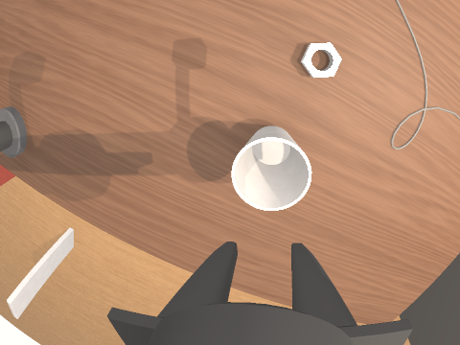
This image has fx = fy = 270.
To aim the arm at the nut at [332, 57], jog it 6.4 centimeters right and 10.8 centimeters up.
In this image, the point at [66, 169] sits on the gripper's left.
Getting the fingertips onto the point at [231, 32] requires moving 5.0 centimeters left, 13.8 centimeters up and 20.1 centimeters forward.
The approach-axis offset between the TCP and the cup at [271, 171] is 18.6 centimeters.
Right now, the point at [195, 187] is 23.7 centimeters from the gripper tips.
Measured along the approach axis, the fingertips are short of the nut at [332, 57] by 18.9 centimeters.
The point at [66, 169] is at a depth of 34.8 centimeters.
